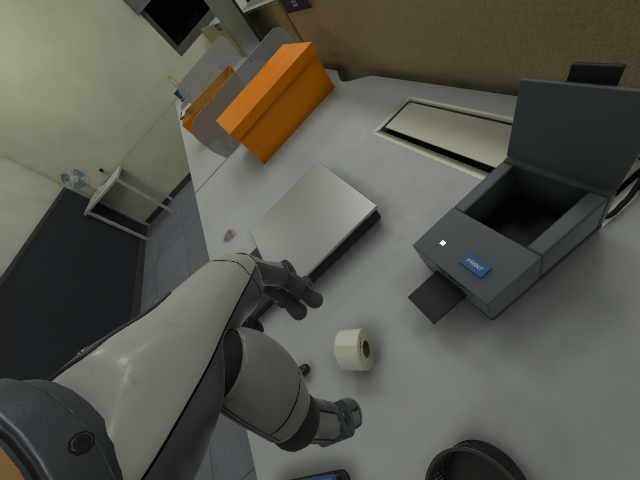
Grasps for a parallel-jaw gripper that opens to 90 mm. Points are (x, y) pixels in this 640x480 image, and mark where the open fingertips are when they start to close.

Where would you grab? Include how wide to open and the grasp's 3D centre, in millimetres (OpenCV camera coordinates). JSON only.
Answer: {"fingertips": [[357, 380], [360, 322]], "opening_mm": 84, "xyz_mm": [61, 172, 399]}

